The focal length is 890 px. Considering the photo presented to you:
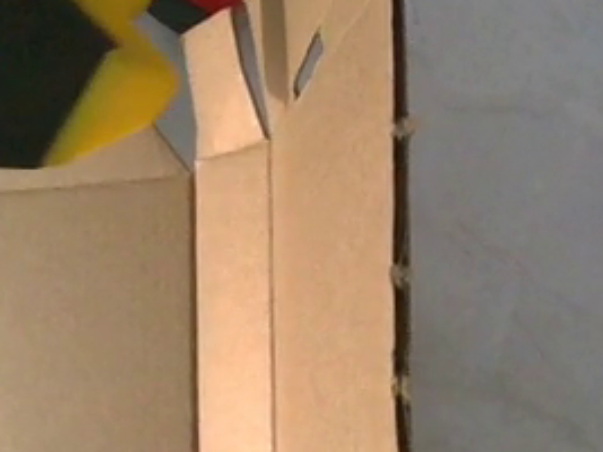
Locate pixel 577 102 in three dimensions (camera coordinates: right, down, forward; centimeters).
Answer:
(10.9, -4.9, 34.5)

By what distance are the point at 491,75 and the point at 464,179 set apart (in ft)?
0.152

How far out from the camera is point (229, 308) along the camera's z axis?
275 millimetres

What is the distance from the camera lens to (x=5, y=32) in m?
0.190

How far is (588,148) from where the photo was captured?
0.337 m

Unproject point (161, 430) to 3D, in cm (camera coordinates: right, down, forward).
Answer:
(-4.3, 6.3, 27.6)

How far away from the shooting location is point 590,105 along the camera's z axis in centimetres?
34.3

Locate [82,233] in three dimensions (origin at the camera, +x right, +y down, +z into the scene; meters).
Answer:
(-0.070, 0.003, 0.295)

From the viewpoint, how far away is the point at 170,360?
11.00 inches

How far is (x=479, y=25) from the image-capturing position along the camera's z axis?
1.195 ft

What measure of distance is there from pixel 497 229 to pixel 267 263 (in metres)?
0.106

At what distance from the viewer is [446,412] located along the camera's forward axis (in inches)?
12.27

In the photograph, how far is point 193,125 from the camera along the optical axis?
0.951 ft

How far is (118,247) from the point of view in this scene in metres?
0.291

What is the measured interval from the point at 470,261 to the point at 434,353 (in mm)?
38
